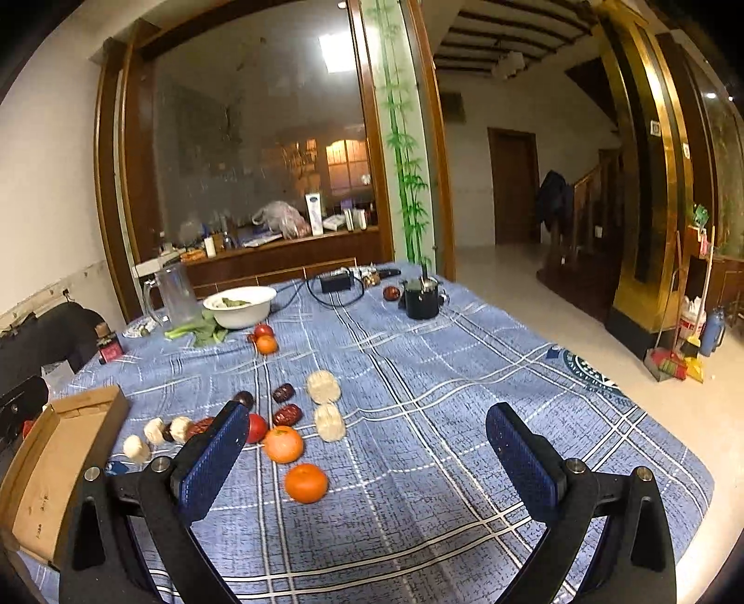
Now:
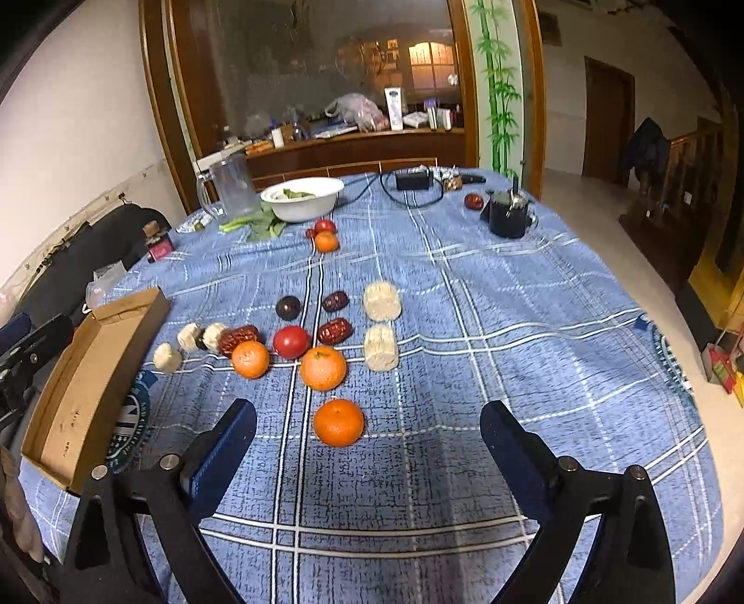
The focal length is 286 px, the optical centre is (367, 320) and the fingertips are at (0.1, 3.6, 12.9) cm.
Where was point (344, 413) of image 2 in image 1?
[309, 472]
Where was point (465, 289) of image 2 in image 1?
[392, 367]
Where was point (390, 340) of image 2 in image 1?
[336, 414]
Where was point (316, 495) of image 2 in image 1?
[300, 544]
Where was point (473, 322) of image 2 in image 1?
[402, 391]
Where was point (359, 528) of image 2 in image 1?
[344, 563]
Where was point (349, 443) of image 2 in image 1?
[318, 498]
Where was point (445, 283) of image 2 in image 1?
[374, 365]
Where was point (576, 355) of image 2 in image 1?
[496, 394]
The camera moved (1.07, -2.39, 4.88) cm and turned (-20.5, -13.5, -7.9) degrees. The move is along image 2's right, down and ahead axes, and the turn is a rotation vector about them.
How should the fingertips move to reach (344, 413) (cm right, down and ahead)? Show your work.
Same point in image 1: (309, 472)
Lens distortion: too large to triangulate
Depth ≈ 18.2 cm
Right of the camera ≈ -1.5 cm
Down from the camera ≈ 6.1 cm
From the fingertips = (right, down, depth) - fingertips = (-1.5, 6.1, 18.2) - (0.1, 3.6, 12.9) = (-1.6, 2.5, 5.3) cm
Between the fingers? no
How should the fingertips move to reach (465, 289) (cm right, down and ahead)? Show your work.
Same point in image 1: (392, 367)
Lens distortion: too large to triangulate
Depth ≈ 27.7 cm
Right of the camera ≈ 9.9 cm
Down from the camera ≈ -3.2 cm
From the fingertips = (right, down, depth) - fingertips = (9.9, -3.2, 27.7) - (0.1, 3.6, 12.9) = (9.8, -6.8, 14.8) cm
Between the fingers? no
